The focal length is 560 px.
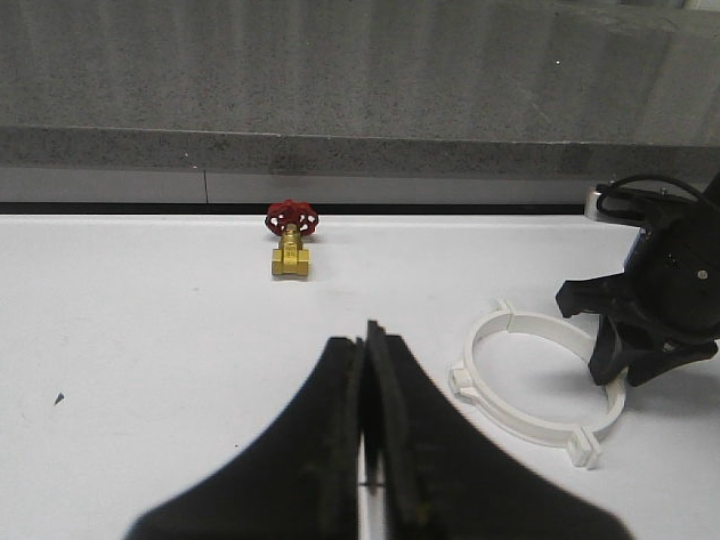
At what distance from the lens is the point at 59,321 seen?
0.456 meters

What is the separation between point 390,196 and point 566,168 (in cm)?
18.5

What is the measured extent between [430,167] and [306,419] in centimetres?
50.1

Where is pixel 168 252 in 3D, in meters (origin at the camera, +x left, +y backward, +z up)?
(0.181, -0.532, 0.016)

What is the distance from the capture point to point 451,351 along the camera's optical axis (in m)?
0.467

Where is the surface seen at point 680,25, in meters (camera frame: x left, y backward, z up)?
(-0.546, -0.939, 0.416)

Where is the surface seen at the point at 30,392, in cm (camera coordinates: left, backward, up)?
(23.3, -40.4, -8.6)

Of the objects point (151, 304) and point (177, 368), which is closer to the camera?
point (177, 368)

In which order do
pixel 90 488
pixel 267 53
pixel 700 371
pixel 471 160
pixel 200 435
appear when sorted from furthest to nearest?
pixel 267 53 > pixel 471 160 > pixel 700 371 > pixel 200 435 > pixel 90 488

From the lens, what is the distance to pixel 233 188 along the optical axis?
57.4 centimetres

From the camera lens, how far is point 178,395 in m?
0.411

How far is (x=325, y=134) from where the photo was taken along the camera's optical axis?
53.4 cm

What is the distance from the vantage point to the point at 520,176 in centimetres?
58.5

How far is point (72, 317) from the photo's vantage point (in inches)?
18.12

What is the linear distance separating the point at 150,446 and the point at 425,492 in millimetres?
357

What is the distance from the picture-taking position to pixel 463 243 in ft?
1.902

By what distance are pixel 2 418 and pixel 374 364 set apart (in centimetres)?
37.8

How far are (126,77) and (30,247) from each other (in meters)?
0.205

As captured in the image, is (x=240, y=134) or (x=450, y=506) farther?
(x=240, y=134)

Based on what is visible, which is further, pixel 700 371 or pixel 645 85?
pixel 645 85

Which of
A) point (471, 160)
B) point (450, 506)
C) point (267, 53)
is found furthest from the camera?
point (267, 53)

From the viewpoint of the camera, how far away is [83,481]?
1.175 feet

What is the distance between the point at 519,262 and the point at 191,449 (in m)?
0.352
